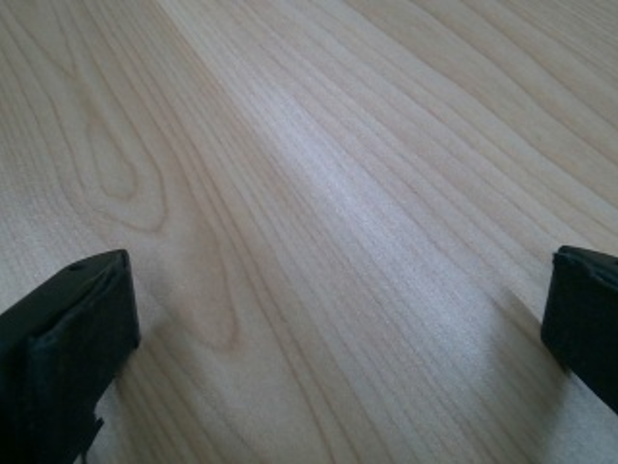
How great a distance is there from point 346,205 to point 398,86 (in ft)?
0.155

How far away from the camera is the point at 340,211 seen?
11.1cm

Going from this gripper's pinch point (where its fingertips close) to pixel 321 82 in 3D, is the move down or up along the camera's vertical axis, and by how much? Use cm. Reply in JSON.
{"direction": "up", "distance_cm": 5.3}

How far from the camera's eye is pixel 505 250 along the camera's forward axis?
0.106 meters

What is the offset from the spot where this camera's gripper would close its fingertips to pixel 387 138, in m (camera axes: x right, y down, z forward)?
(0.016, -0.034, 0.010)

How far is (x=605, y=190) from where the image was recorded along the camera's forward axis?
0.115 metres

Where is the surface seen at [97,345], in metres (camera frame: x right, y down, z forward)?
(-0.034, 0.018, 0.066)

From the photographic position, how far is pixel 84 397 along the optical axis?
0.062 meters

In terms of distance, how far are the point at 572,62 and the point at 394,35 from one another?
0.058 meters

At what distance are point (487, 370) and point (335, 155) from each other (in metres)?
0.066

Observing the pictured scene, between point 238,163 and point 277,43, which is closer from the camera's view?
point 238,163

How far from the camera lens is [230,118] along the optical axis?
0.125 metres

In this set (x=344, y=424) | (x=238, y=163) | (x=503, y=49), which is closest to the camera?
(x=344, y=424)

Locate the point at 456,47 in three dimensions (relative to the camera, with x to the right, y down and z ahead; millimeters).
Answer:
(49, -61, 140)

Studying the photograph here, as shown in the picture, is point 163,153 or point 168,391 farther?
point 163,153

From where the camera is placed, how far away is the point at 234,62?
0.444ft

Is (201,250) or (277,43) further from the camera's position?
(277,43)

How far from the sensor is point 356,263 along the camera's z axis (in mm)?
104

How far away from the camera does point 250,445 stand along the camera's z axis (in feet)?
0.280

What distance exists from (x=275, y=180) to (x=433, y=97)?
0.057 metres

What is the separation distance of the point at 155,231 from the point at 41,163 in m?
0.042

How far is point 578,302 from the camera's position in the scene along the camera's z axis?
76mm

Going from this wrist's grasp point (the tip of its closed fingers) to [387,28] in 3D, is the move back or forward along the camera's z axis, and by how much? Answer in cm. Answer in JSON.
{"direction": "forward", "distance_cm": 3.2}

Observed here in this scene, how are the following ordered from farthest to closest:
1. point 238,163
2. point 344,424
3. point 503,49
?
point 503,49 → point 238,163 → point 344,424

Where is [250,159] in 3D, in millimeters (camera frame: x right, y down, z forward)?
(-17, -20, 118)

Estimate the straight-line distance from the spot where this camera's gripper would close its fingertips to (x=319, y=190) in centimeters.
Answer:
1.8
